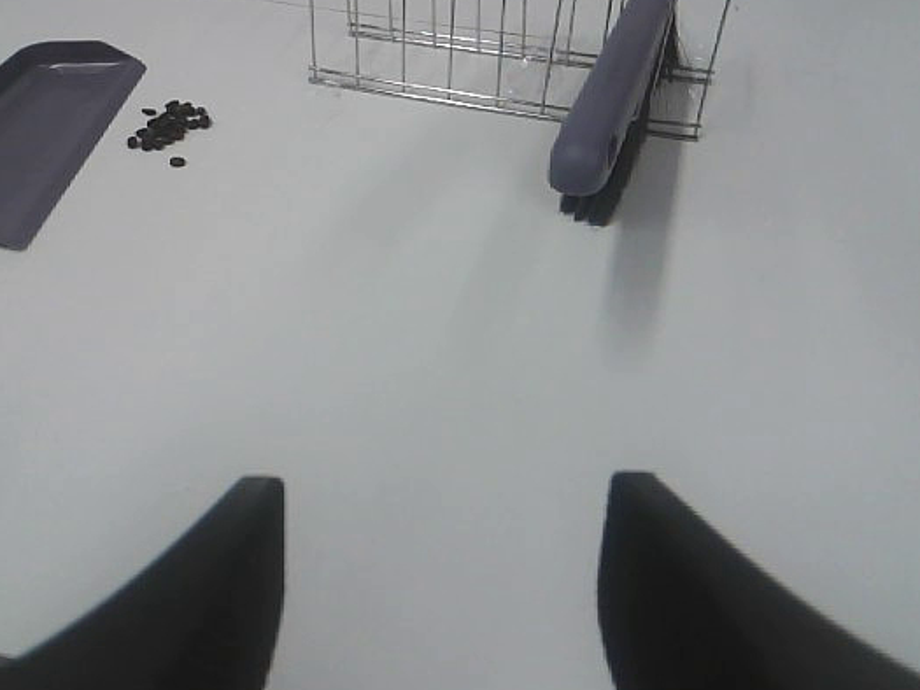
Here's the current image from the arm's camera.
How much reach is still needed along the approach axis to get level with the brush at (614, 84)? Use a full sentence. Measured along the approach axis, the fingertips are short of the brush at (614, 84) by 36.3 cm.
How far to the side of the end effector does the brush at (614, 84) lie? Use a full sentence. The lateral shift required before the jaws line up with the brush at (614, 84) is 9.7 cm to the right.
